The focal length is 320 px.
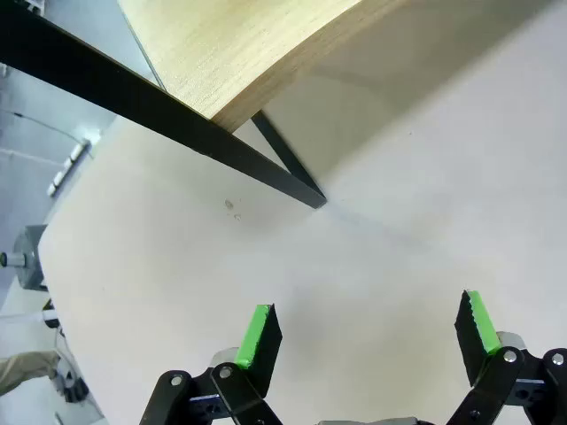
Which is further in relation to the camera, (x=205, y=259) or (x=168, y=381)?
(x=205, y=259)

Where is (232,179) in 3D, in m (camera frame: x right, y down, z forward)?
(-0.042, -0.031, 0.260)

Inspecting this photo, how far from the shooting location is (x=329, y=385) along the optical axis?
0.726 ft

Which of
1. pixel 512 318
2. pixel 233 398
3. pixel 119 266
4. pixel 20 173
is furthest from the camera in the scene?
pixel 20 173

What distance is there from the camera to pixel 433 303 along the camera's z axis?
0.205m

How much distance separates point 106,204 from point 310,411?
28.0 cm

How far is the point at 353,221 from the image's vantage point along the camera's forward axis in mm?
228

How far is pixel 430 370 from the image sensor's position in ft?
0.661

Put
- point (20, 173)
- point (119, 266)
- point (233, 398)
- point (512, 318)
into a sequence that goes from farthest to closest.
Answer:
point (20, 173), point (119, 266), point (512, 318), point (233, 398)

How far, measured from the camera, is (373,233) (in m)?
0.223

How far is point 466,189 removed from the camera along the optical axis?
0.204 metres

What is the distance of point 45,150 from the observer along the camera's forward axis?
1188 mm

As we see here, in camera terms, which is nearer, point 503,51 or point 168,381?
point 168,381

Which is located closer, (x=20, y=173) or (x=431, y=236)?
(x=431, y=236)

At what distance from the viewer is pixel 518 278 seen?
18.6cm

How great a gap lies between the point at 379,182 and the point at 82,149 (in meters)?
1.244

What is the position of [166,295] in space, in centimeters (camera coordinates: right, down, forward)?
(-10.6, 7.0, 27.1)

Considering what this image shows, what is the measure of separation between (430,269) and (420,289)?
0.052 feet

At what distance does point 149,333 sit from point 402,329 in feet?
0.736

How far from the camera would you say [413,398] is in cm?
20.2

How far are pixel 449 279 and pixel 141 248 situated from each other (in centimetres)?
26.5

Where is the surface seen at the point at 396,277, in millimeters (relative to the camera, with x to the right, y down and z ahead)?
(80, 43, 215)

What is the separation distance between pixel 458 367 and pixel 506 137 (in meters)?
0.175
